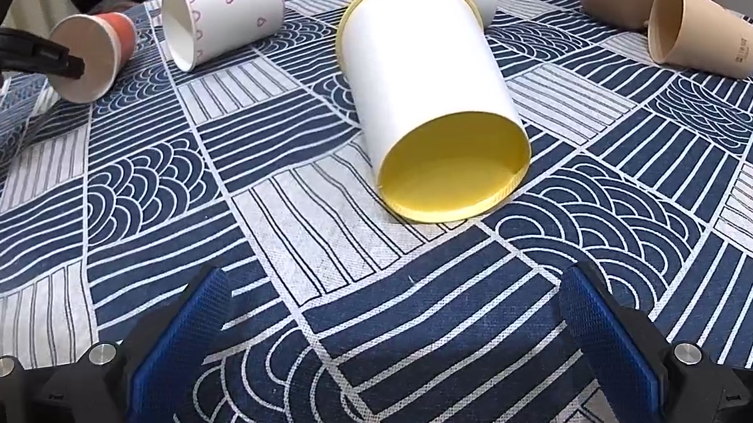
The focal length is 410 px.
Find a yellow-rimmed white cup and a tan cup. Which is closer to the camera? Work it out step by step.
Yellow-rimmed white cup: at (448, 146), depth ≈ 13.0 cm
Tan cup: at (692, 32), depth ≈ 22.5 cm
Depths: 13.0 < 22.5
Closer to the camera: yellow-rimmed white cup
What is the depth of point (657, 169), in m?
0.167
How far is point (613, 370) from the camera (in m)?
0.072
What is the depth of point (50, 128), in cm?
24.2
